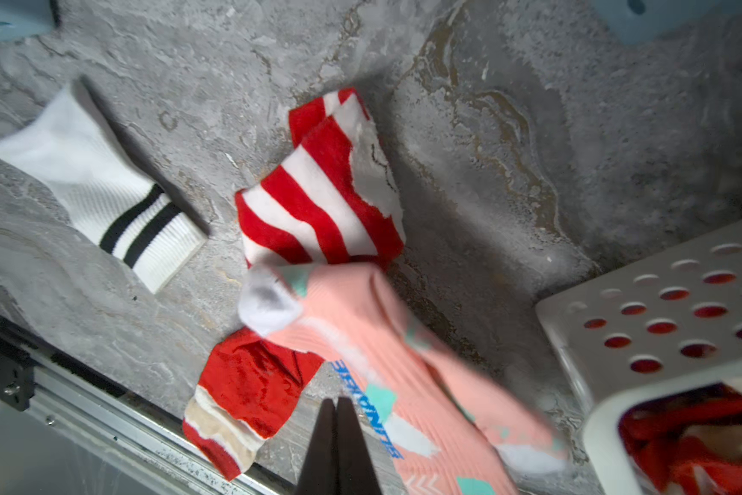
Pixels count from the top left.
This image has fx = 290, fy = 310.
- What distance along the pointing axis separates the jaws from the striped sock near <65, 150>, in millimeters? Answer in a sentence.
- Projected onto the approach axis, the distance from the fingertips to the striped sock near <65, 150> comes to 154mm.
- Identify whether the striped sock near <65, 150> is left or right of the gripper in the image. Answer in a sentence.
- Measured against the claw, the striped sock near <65, 150> lies left.
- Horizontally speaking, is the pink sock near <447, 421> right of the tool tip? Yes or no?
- yes
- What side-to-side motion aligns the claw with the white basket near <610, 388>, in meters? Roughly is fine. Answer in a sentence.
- Taken left-right from the claw, the white basket near <610, 388> is located 0.09m right.
